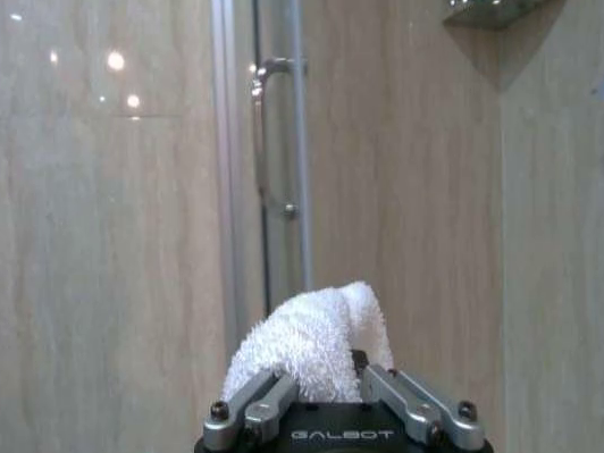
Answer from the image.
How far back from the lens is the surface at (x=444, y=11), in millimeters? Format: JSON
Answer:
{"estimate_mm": 1082}
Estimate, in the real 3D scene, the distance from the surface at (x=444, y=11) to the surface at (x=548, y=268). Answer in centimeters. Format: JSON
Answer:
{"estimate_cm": 62.0}
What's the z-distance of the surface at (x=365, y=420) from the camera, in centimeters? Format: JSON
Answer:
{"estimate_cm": 13.8}
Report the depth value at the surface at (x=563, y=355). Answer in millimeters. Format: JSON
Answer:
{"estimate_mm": 939}
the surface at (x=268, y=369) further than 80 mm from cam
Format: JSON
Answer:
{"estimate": true}
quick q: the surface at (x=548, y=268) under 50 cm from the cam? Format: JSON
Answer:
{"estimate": false}
